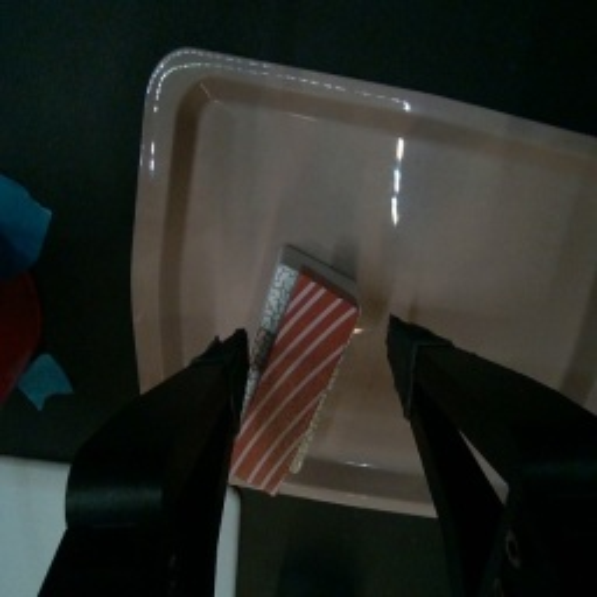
Say the depth of the salmon sushi at pixel [299, 364]. Answer in centimeters.
=> 14.6
Say the depth of the plate at pixel [455, 222]. Answer in centimeters.
=> 15.4
Say the depth of pixel [544, 413]. Answer in centimeters.
=> 7.7
